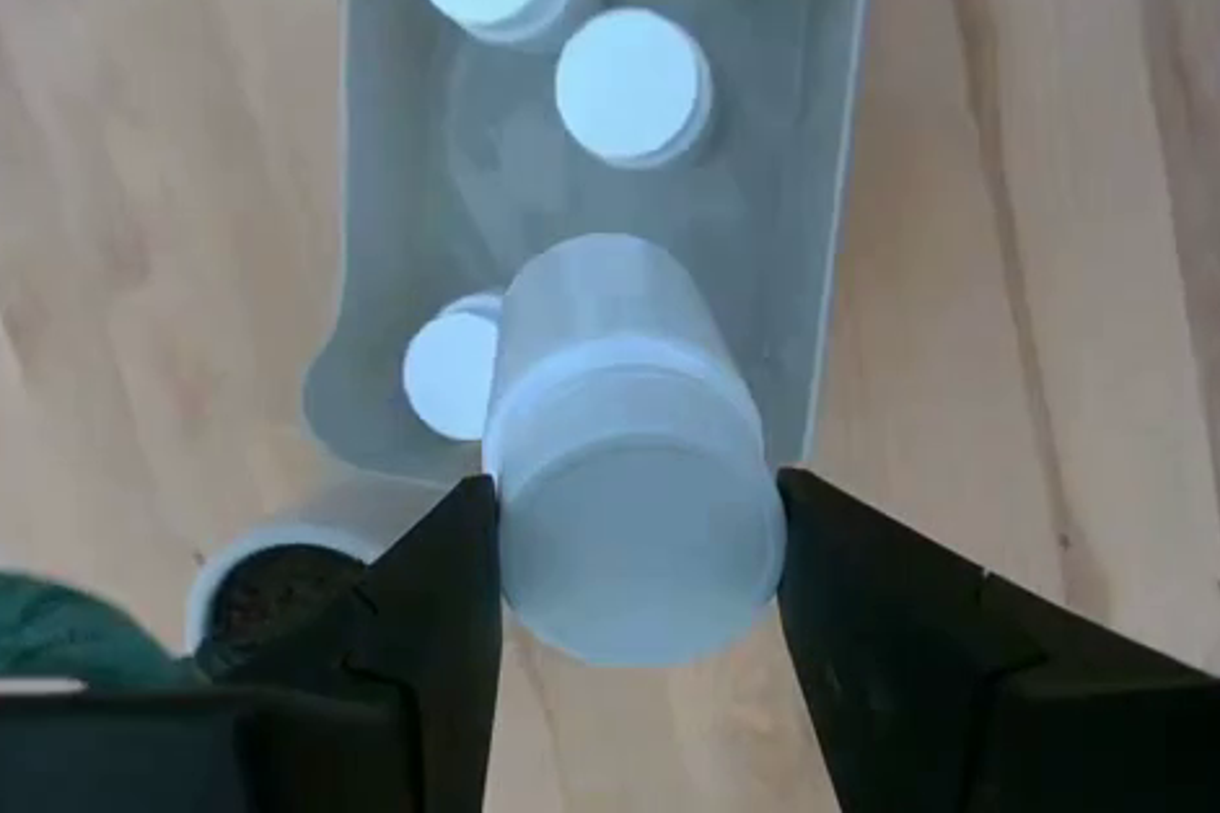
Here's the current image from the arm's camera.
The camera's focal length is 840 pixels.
Given the shallow grey-blue translucent basket at (845, 115) and the tiny white cylindrical pill bottle at (628, 482), the farther one from the lens is the shallow grey-blue translucent basket.
The width across the capped bottle at (633, 81) works out to 0.039 metres.
A grasp on the tiny white cylindrical pill bottle at (628, 482) requires a jaw opening of about 0.036 metres.
Relative to the camera, the capped bottle at (633, 81) sits at a depth of 0.210 metres.
